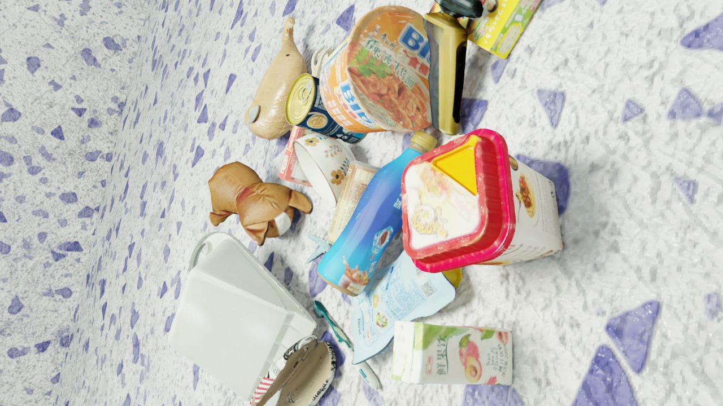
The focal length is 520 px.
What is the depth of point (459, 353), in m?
0.456
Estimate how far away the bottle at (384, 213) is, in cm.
64.1
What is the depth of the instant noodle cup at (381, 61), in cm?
65.6
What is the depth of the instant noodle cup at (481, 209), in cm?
48.2
